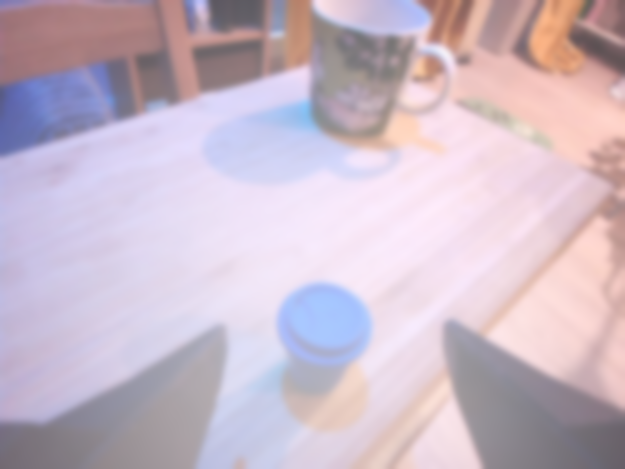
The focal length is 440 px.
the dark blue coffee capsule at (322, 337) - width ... 1.4 inches.
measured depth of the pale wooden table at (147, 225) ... 9.9 inches.
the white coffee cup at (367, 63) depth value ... 11.6 inches.
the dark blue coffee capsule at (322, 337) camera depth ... 6.4 inches.
